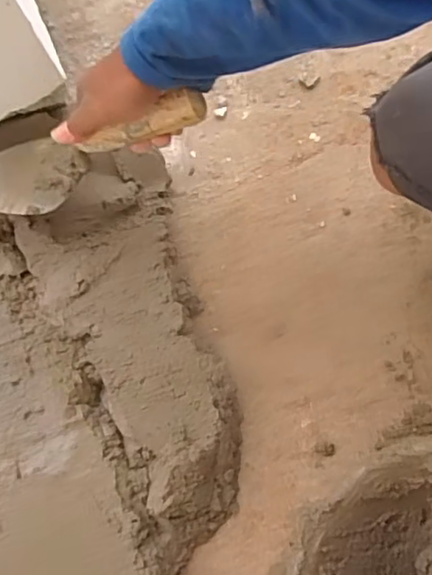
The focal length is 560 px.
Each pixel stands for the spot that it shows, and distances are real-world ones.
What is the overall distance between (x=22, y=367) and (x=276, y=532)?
1.030 ft

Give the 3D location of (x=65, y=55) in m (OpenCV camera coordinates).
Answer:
(-0.186, -0.293, 0.766)

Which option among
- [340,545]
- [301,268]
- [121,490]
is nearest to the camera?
[340,545]

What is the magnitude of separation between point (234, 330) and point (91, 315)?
6.02 inches

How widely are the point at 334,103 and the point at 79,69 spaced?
12.84 inches

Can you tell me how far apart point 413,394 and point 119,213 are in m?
0.379

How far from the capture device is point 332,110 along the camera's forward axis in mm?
695

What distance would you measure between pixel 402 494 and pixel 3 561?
0.384 metres

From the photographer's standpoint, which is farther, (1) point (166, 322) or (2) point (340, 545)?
(1) point (166, 322)

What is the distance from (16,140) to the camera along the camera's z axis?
0.679 m

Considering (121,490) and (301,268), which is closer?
(121,490)

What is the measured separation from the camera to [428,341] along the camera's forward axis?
23.46 inches

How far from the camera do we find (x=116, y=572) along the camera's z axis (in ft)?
1.737

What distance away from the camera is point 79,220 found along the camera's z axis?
0.644 metres

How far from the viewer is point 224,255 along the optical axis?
655 mm

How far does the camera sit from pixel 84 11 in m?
0.791

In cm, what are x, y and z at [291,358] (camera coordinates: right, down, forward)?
(8.5, 8.0, 61.0)

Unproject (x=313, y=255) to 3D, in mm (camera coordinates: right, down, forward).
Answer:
(115, -35, 643)

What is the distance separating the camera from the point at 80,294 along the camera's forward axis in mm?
611

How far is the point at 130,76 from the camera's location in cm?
47.0

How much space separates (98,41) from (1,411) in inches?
19.01

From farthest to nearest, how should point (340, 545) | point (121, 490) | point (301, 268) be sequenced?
point (301, 268)
point (121, 490)
point (340, 545)
